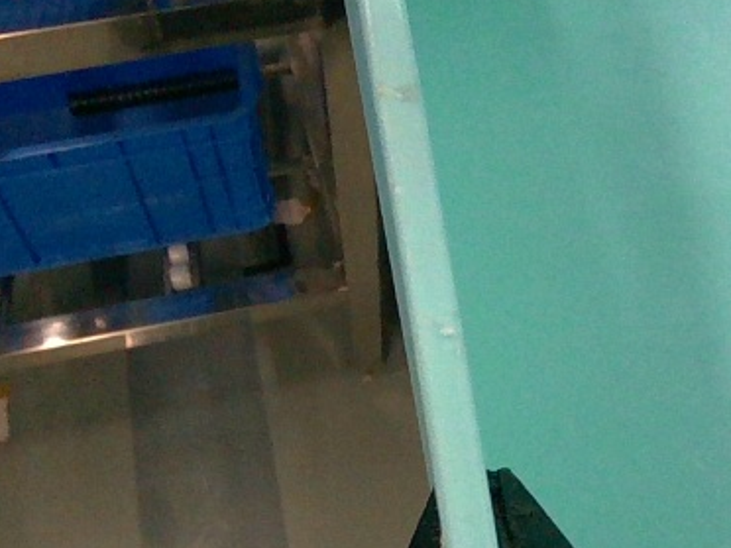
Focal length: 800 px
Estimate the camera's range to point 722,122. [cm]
Looks like 17.0 cm.

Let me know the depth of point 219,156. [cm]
Around 84.2 cm.

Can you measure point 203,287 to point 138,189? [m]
Somewhere around 0.159 m.

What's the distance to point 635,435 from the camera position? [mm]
162 mm, roughly.

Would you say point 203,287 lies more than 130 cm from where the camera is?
no

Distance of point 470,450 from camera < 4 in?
yes

